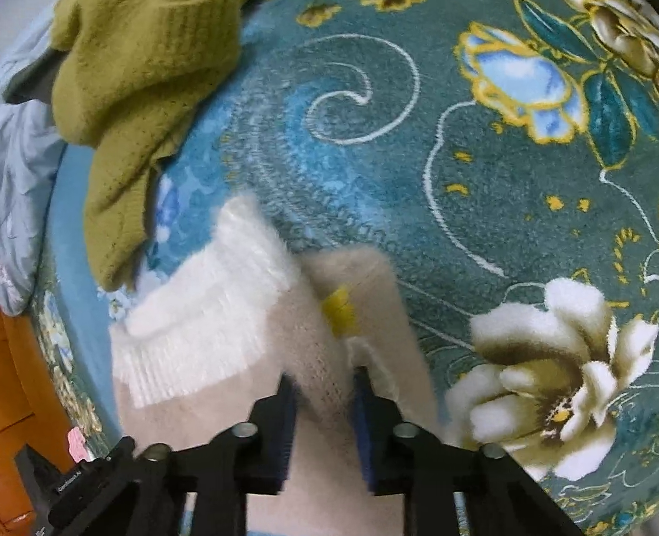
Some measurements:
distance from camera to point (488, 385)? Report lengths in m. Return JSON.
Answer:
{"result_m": 0.149}
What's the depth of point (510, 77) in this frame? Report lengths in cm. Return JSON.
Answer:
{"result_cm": 12.1}
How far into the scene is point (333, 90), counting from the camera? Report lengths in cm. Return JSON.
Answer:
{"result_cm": 16.5}
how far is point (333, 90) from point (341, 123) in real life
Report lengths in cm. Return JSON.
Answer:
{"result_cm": 2.6}
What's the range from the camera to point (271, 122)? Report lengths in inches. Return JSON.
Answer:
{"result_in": 7.3}
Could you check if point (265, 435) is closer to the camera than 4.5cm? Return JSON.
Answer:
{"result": false}
